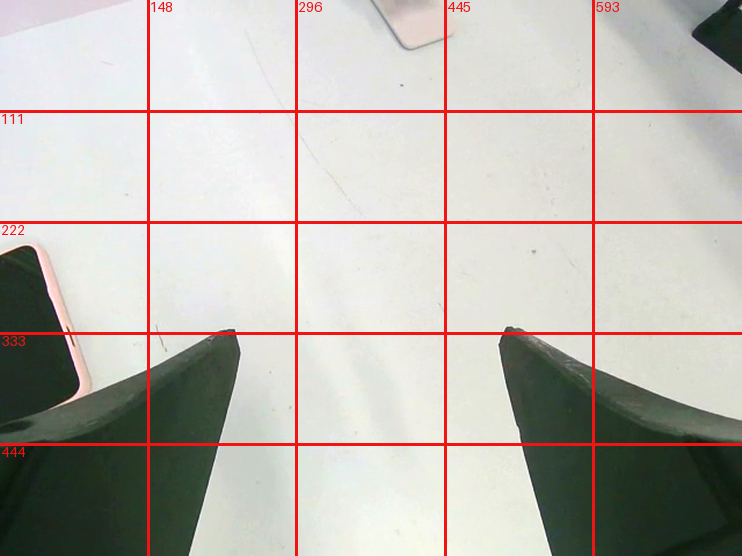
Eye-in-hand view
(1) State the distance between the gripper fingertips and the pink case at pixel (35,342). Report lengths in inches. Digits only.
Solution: 13.6
